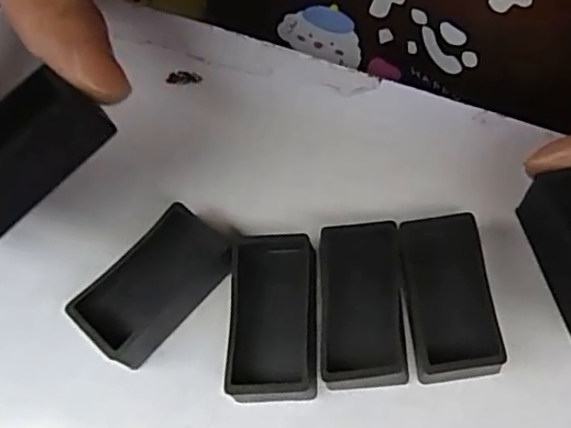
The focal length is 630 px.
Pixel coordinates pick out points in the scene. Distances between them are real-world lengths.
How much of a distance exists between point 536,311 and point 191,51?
0.142 meters

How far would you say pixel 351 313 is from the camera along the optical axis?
0.171 m

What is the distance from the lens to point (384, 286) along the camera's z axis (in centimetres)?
17.1

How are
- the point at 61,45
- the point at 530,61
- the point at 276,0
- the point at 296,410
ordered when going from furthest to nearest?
the point at 276,0 > the point at 530,61 > the point at 296,410 > the point at 61,45

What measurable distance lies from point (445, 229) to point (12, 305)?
0.423ft

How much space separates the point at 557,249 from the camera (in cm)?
13.2

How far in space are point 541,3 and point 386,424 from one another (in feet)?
0.573

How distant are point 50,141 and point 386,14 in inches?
7.53

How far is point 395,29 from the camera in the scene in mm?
299

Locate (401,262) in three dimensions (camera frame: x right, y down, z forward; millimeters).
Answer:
(32, 13, 172)

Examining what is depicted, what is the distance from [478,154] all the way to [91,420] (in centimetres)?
13.7

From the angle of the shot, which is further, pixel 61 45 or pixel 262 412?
pixel 262 412

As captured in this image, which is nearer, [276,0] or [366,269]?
[366,269]

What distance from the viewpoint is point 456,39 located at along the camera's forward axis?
273 millimetres

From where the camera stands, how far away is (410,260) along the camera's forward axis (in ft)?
0.564

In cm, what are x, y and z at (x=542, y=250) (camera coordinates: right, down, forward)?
(5.8, 0.8, 13.8)

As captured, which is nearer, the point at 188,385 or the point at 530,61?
the point at 188,385

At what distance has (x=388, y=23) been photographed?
0.981 feet

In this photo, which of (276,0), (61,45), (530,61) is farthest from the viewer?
(276,0)

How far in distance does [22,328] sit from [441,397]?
12.2 centimetres

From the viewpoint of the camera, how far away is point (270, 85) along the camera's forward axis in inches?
8.51

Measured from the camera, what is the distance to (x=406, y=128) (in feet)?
0.684

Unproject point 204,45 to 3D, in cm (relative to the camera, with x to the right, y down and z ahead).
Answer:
(-2.8, -6.0, 22.4)
